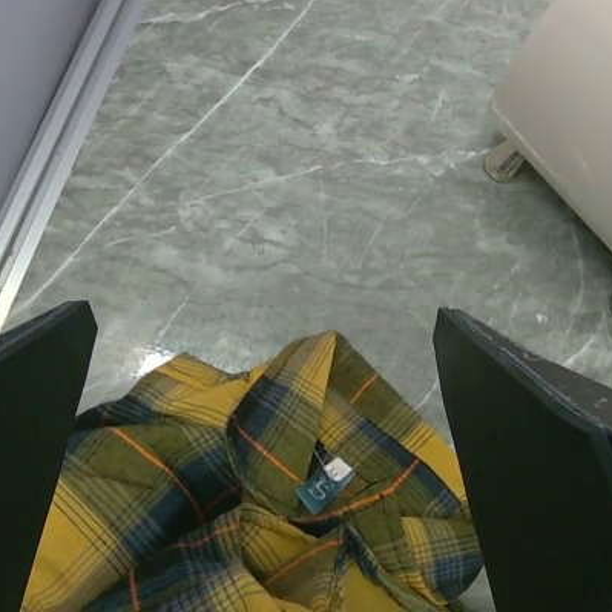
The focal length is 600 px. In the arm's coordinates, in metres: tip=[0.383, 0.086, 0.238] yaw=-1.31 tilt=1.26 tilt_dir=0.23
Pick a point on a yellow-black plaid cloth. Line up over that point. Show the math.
Yellow-black plaid cloth: pixel (177, 513)
Where the gripper would land: (248, 405)
Error right in the picture ≈ -0.033 m
Error up in the picture ≈ -0.052 m
Picture right, in the arm's axes = (cos(yaw), sin(yaw)) = (cos(-1.31), sin(-1.31)) = (0.258, -0.966)
Picture up, in the arm's axes = (-sin(yaw), cos(yaw)) = (0.966, 0.258)
Move = error right × picture right + error up × picture up = -0.033 × (0.258, -0.966) + (-0.052) × (0.966, 0.258) = (-0.059, 0.018) m
Target = tip + move = (0.383, 0.086) + (-0.059, 0.018) = (0.324, 0.104) m
Length of the move = √((-0.059)² + 0.018²) = 0.062 m
Already lined up (within 0.02 m)? 0.062 ≥ 0.02, so no
